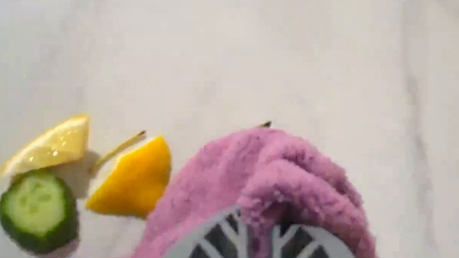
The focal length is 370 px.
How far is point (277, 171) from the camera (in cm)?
10.1
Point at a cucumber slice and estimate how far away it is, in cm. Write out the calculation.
Location: (36, 210)
Opposite edges: (2, 227), (76, 197)
Apparent size = √((76 - 2)² + (227 - 197)²) = 80 px
Physical size ≈ 2.7 cm
Depth = focal length · physical size / apparent size = 370 · 2.7 / 80 = 12.5 cm
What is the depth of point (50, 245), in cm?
12.1
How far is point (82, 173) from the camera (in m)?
0.14
